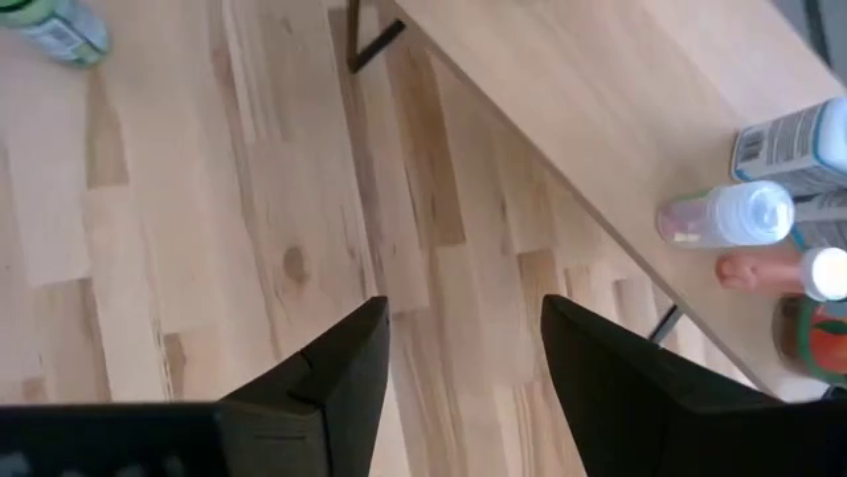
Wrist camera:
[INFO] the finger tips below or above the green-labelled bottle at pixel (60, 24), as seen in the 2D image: below
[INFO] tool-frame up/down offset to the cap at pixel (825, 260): down 2.9 cm
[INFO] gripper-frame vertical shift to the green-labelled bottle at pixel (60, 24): up 9.1 cm
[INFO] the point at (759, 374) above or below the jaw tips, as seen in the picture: below
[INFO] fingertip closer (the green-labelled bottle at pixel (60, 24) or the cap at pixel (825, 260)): the cap
